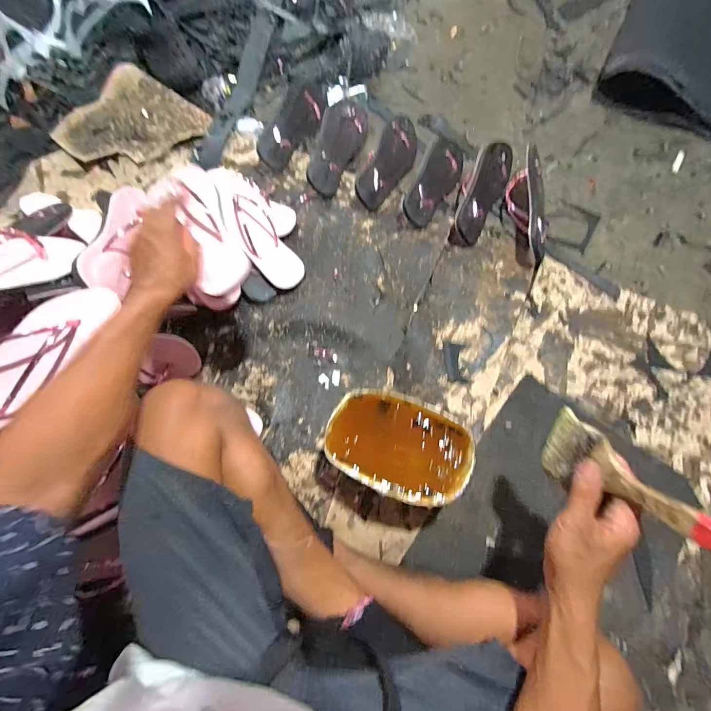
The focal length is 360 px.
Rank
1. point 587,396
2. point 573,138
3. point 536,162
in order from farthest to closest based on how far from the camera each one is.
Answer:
1. point 573,138
2. point 536,162
3. point 587,396

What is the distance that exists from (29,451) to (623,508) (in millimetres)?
522

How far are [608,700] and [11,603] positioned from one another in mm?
535

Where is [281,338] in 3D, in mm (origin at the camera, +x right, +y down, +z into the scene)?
(-135, -31, 653)

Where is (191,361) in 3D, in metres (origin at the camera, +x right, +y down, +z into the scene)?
(-0.282, 0.010, 0.618)

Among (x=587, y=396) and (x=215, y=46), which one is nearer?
(x=587, y=396)

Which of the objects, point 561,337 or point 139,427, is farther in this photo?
point 561,337

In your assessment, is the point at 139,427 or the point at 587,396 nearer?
the point at 139,427

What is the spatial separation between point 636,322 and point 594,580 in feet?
1.607

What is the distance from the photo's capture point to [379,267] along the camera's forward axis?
683 mm

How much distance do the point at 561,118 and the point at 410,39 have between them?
41.0cm

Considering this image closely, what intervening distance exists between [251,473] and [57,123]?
95.5 cm

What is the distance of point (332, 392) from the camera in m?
0.628

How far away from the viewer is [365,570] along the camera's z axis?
485 millimetres

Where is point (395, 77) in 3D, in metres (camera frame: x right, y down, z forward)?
(0.095, -0.658, 0.850)

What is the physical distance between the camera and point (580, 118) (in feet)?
2.637

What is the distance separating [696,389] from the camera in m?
0.579

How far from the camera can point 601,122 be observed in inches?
31.38

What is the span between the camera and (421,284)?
25.94 inches

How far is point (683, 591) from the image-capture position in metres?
0.490

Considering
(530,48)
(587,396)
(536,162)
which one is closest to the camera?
(587,396)

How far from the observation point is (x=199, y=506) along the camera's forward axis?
15.44 inches

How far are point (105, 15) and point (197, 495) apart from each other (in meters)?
1.141
